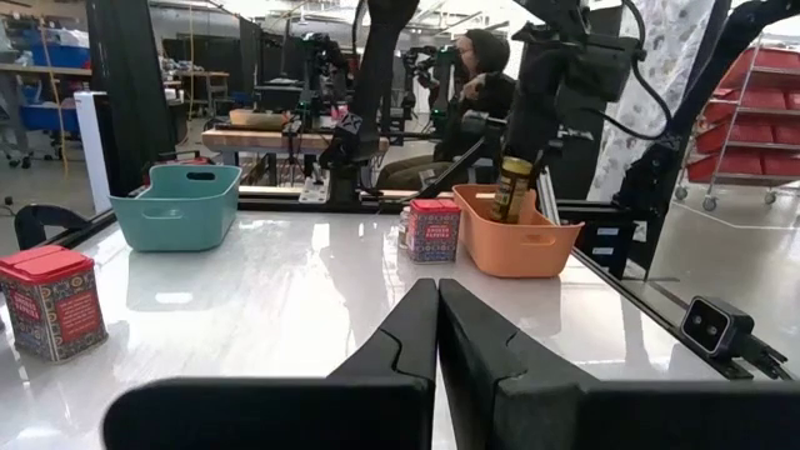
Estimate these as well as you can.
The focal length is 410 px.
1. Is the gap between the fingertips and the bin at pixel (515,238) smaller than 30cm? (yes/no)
no
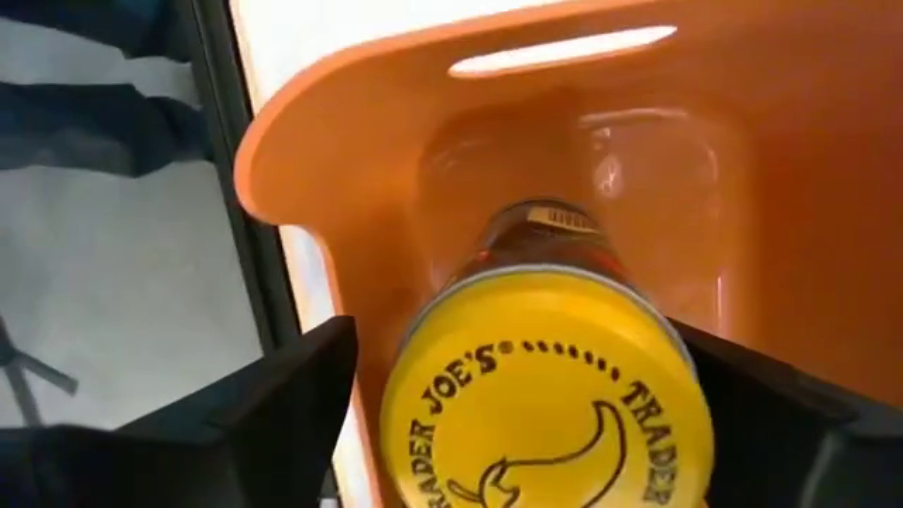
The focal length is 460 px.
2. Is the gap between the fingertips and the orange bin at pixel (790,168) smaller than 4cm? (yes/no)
no
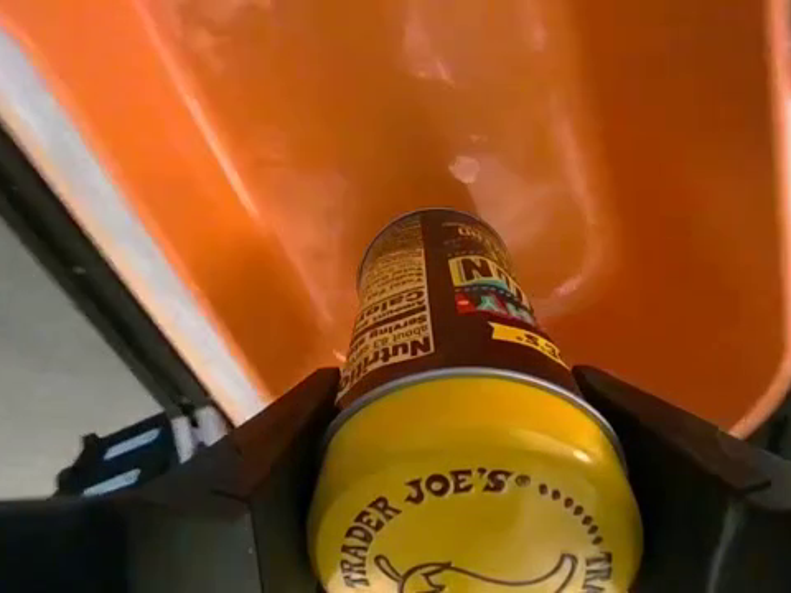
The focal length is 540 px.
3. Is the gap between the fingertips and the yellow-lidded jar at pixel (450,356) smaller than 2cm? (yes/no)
no
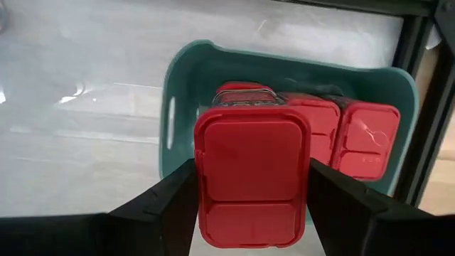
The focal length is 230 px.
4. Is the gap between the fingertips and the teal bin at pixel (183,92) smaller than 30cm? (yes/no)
yes
